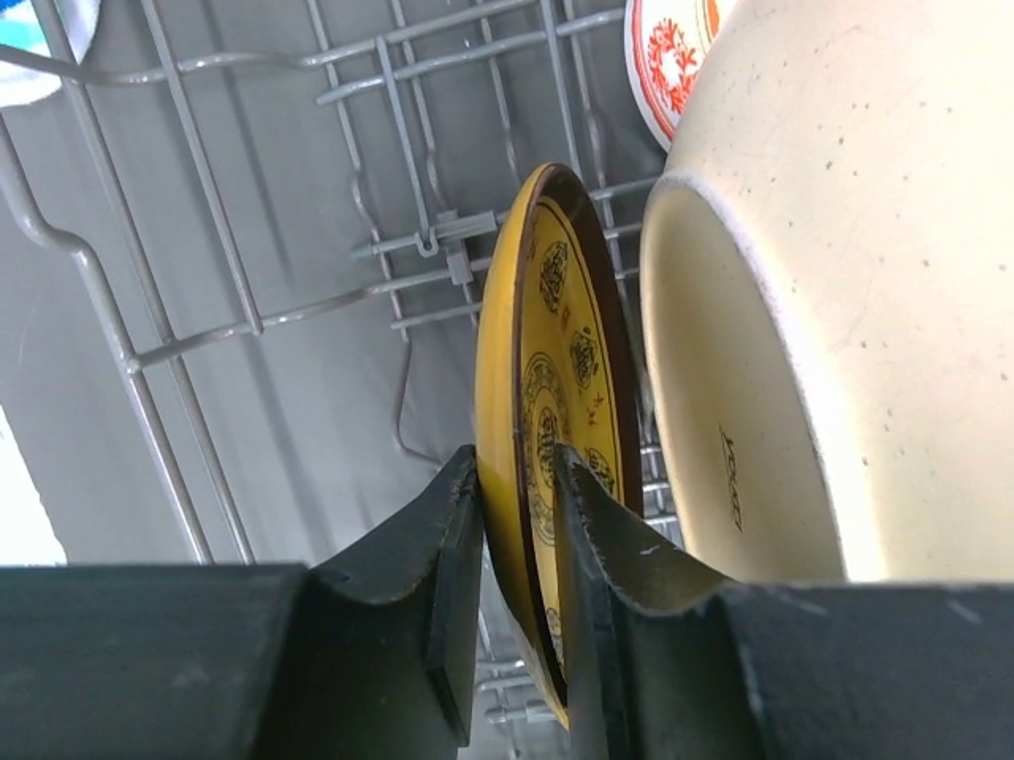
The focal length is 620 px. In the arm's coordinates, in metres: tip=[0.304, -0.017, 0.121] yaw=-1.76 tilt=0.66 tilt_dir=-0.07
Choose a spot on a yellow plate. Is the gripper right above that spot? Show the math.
Yellow plate: pixel (555, 368)
Where the gripper would land: (518, 460)
Gap right in the image ≈ 0.007 m
Gap up in the image ≈ 0.013 m
Image right, in the arm's axes = (cos(yaw), sin(yaw)) = (cos(-1.76), sin(-1.76)) = (-0.188, -0.982)
Image up, in the arm's axes = (-sin(yaw), cos(yaw)) = (0.982, -0.188)
Move = gap right × image right + gap up × image up = 0.007 × (-0.188, -0.982) + 0.013 × (0.982, -0.188) = (0.011, -0.009) m
New position = tip + move = (0.304, -0.017) + (0.011, -0.009) = (0.315, -0.026) m
Distance to move = √(0.011² + (-0.009)²) = 0.014 m
Lined up (within 0.02 m)? 0.014 < 0.02, so yes
